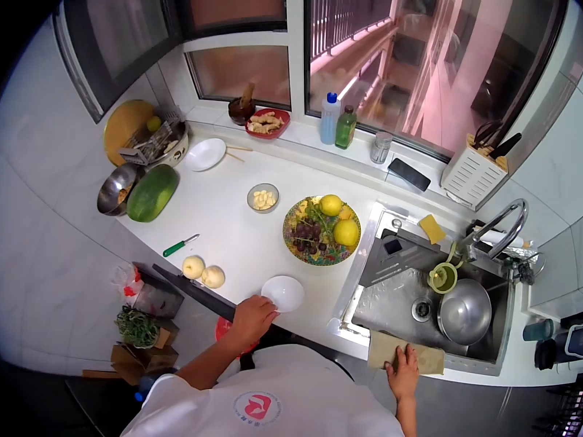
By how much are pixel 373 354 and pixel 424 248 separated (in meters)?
0.42

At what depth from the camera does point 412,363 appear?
1.523ft

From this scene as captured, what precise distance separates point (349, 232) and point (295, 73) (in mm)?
613

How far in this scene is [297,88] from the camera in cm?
76.5

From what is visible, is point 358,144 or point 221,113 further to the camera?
point 221,113

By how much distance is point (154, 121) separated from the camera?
39.07 inches

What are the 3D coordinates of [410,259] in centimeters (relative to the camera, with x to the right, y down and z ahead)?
(41.5, 14.4, 69.9)

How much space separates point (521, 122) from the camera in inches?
13.24

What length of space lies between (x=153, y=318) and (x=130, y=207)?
36.10 inches

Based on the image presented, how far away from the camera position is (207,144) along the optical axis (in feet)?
3.26

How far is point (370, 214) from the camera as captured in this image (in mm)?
776

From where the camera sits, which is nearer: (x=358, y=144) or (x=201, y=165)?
(x=358, y=144)

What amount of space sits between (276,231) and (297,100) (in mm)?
524

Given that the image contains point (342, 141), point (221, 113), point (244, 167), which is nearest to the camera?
point (342, 141)

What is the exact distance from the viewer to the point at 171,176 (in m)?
0.90

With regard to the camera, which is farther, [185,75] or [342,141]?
[185,75]

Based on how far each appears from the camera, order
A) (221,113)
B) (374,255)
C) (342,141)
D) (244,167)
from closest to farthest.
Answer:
(374,255) → (342,141) → (244,167) → (221,113)

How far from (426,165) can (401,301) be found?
0.57 meters

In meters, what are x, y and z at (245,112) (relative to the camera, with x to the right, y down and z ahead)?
(-0.211, -0.461, 0.888)

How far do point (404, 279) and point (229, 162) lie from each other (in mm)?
940

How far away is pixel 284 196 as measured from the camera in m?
0.81

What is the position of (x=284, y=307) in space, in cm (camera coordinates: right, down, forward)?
(-2.3, 24.8, 59.5)

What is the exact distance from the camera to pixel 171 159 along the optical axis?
0.96 meters
